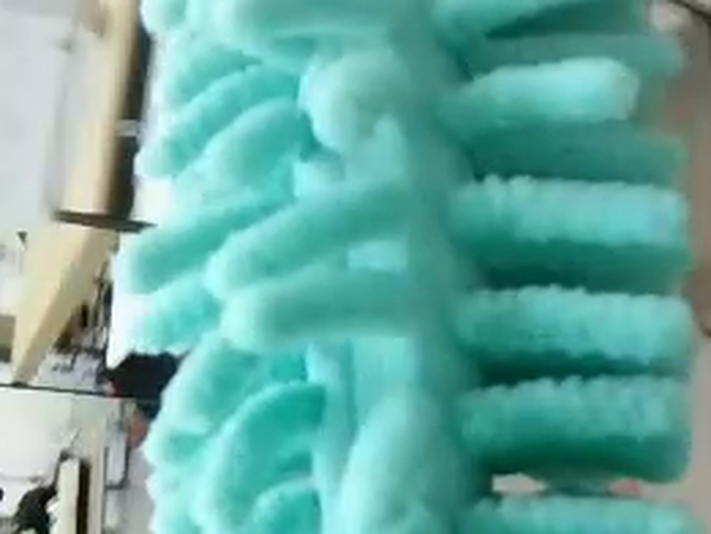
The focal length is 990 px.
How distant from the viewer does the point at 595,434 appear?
0.315ft

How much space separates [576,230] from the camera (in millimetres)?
99

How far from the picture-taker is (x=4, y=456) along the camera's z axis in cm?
552.1

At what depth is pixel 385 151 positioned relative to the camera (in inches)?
3.89

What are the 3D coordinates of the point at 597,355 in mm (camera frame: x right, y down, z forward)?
(24, 9, 96)

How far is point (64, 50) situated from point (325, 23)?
0.368 meters

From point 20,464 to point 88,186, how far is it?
5650 millimetres

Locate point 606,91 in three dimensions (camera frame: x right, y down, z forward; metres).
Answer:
(0.026, -0.019, 0.100)

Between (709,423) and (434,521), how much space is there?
0.466m

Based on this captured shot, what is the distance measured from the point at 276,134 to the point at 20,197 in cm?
41.7

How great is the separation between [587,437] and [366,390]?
0.023 meters

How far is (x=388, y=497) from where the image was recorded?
9.0 centimetres

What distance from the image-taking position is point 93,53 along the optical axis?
0.421 meters

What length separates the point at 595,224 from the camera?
3.91 inches

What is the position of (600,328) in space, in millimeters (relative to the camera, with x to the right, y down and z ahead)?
(25, 6, 96)

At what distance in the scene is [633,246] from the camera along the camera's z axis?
0.100 m

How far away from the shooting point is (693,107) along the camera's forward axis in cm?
57.2
